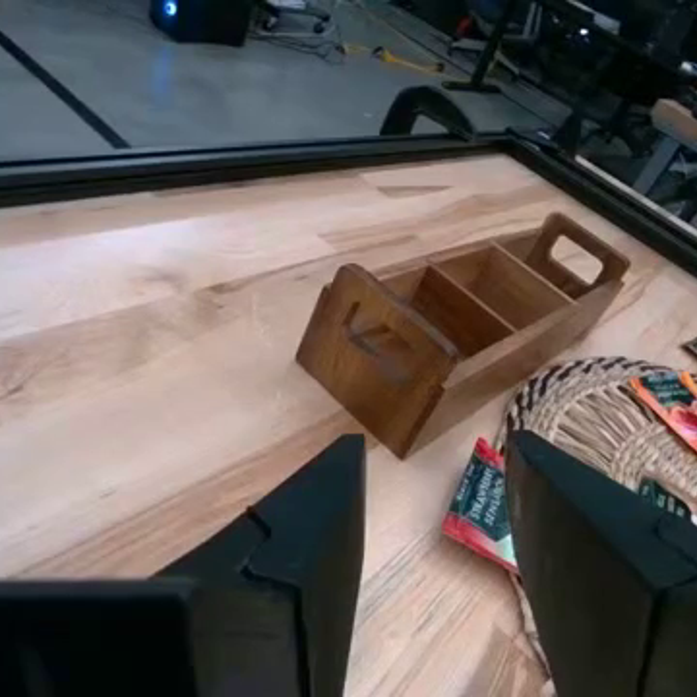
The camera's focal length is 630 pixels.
Q1. How far does the brown wooden tray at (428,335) sit from the gripper fingertips (metres)?
A1. 0.161 m.

